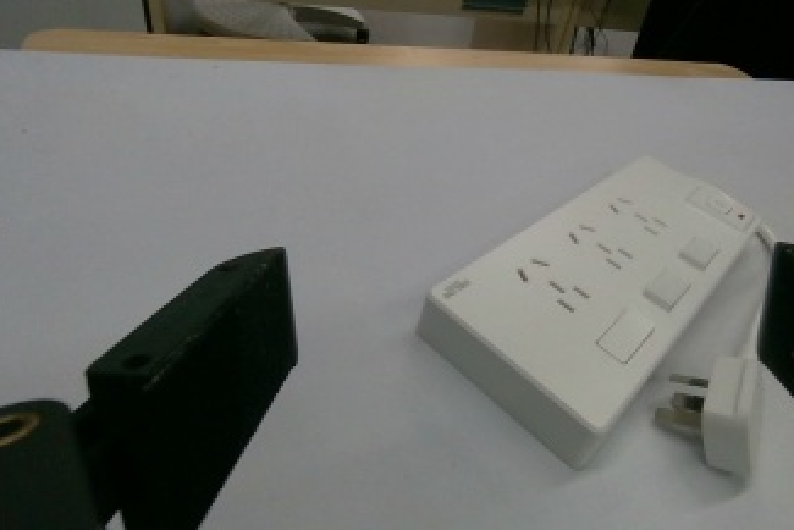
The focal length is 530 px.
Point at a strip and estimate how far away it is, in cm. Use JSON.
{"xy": [602, 299], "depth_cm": 23.3}
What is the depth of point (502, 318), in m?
0.21
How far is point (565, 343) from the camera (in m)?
0.21
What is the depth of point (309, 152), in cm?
31.9
